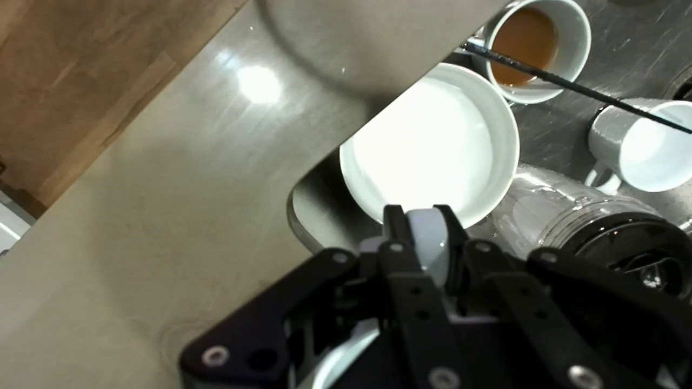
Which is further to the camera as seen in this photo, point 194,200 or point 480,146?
point 480,146

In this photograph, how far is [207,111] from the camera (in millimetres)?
235

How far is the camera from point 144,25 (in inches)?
41.65

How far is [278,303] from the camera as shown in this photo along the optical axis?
0.326 ft

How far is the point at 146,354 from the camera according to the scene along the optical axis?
0.310 metres

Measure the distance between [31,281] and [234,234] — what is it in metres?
0.155

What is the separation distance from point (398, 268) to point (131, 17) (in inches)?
47.71

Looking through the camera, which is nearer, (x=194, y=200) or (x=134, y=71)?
(x=194, y=200)

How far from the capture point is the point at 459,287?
14.0cm

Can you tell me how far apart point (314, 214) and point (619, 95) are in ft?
1.155

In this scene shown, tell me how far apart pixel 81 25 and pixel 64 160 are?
16.05 inches

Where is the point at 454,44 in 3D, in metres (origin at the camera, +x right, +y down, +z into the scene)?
(0.059, -0.084, 0.220)

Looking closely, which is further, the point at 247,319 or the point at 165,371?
the point at 165,371

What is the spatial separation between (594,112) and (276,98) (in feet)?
1.203

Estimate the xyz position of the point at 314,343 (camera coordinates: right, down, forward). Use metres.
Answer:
(-0.010, 0.042, 0.114)

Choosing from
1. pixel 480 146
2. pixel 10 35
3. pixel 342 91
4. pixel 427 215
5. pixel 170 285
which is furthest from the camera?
pixel 10 35

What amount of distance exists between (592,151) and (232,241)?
0.387 m

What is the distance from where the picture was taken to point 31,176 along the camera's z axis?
1.229 m

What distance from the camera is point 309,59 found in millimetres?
224

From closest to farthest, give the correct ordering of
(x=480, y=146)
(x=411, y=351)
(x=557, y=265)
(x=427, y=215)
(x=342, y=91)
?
(x=411, y=351), (x=557, y=265), (x=427, y=215), (x=342, y=91), (x=480, y=146)

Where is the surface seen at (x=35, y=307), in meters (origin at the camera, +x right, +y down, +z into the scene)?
(-0.232, 0.083, 0.294)

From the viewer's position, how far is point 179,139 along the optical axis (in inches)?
9.54

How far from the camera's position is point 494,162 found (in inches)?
14.46
